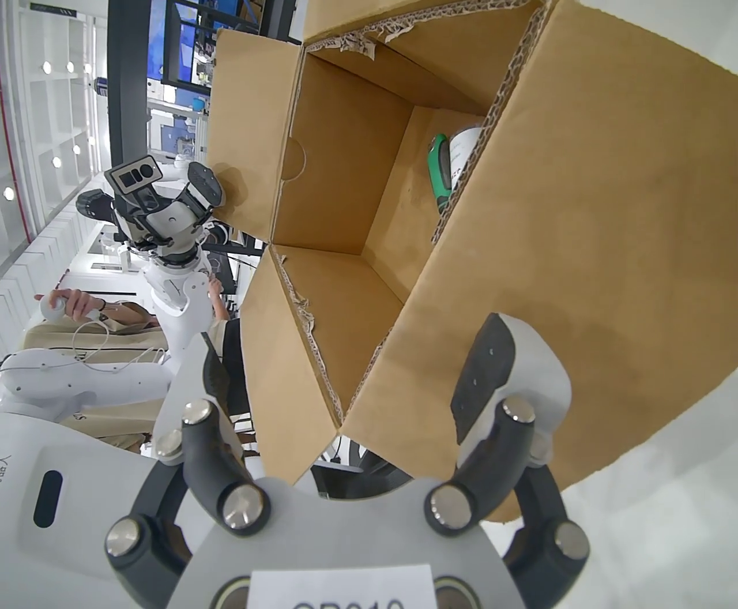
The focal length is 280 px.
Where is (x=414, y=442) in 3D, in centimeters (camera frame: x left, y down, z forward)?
(-3.0, 8.9, 16.9)

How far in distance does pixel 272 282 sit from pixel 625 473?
14.16 inches

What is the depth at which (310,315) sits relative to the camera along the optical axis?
0.282 m

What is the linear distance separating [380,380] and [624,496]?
0.622ft

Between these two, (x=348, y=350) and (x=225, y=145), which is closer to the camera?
(x=348, y=350)

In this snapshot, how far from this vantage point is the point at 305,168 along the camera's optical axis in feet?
1.184

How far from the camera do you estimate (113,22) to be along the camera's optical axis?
456mm

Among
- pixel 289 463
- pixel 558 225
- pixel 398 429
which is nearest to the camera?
pixel 558 225

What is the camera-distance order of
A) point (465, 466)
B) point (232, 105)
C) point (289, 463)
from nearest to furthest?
point (465, 466)
point (289, 463)
point (232, 105)

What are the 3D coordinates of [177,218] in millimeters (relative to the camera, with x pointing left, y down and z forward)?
(251, -105, 363)

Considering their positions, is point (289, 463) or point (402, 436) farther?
point (289, 463)

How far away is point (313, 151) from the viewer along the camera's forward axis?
353mm

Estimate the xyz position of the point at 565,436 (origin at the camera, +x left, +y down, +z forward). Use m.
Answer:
(-0.108, 0.075, 0.146)

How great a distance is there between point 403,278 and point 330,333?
146 mm

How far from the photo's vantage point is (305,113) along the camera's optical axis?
1.059ft

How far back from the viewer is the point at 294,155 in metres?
0.346

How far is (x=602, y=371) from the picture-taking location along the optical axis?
126 mm

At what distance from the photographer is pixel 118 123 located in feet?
1.843

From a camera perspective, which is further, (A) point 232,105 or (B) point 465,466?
(A) point 232,105

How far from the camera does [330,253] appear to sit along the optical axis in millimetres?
443

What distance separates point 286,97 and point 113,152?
0.560m

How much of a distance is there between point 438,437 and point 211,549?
0.134 meters

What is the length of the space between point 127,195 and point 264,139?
0.692 feet
